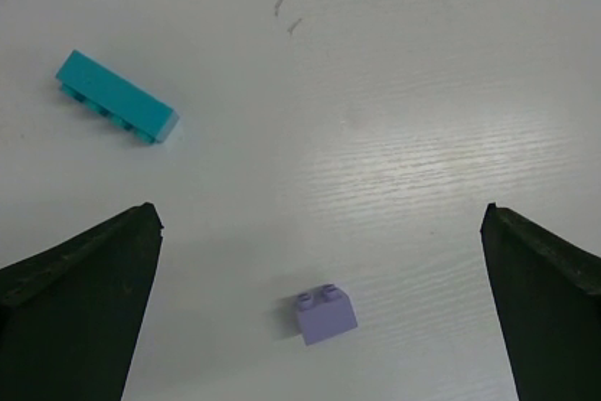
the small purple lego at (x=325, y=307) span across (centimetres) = 3.1
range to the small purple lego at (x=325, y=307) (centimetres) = 32.2
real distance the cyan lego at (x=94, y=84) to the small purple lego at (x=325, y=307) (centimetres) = 17.9
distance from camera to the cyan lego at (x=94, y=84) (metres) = 0.311
